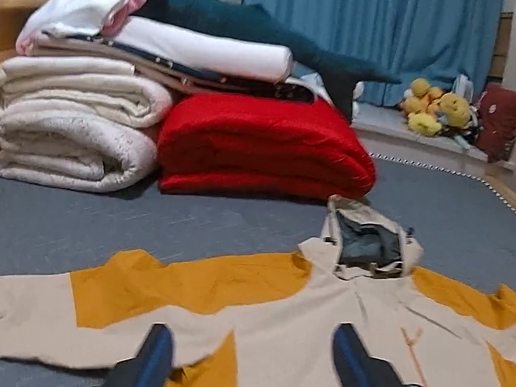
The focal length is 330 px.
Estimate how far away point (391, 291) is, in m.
0.583
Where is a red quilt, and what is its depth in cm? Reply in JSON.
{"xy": [217, 141], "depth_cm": 77.1}
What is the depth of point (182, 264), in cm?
59.8
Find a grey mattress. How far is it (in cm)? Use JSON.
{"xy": [465, 226], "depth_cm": 90.4}
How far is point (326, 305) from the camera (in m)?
0.540
